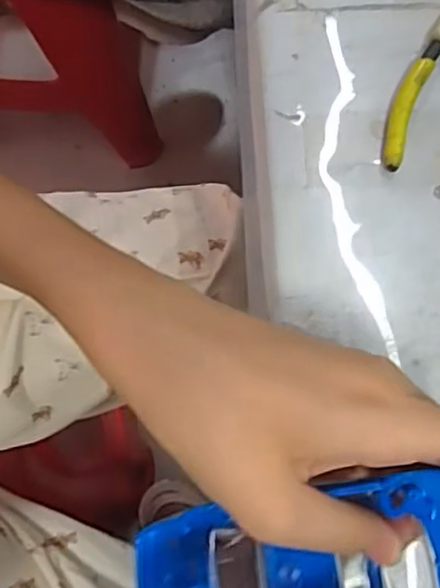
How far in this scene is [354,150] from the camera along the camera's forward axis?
0.30m

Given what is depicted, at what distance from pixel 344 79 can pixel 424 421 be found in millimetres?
181

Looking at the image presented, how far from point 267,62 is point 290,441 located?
0.657ft

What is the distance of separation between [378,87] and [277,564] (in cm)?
21.5

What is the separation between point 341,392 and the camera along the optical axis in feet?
0.67

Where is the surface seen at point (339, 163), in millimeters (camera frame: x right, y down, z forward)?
(58, -63, 304)

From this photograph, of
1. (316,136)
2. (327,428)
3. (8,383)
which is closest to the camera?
(327,428)

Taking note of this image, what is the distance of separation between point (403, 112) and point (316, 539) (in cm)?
19.2

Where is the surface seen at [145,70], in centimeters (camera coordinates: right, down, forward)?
(-13.5, -40.4, 112.6)

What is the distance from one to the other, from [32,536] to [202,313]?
0.40 metres

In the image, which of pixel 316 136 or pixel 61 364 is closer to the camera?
pixel 316 136

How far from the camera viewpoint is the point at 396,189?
30.1 cm

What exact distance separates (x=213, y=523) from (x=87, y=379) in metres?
0.27

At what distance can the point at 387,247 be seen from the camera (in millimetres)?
295

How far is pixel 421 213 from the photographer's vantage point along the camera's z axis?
298 mm

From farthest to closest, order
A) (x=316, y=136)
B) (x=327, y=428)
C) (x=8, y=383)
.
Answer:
1. (x=8, y=383)
2. (x=316, y=136)
3. (x=327, y=428)

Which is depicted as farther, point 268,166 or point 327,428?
point 268,166

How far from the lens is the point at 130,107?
96.9 cm

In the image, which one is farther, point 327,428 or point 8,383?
point 8,383

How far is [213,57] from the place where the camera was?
110.4cm

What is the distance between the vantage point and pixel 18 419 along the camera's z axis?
1.704 ft

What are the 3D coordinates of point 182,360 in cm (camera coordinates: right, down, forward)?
(-1.1, 2.0, 20.9)

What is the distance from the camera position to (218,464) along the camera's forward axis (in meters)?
0.20
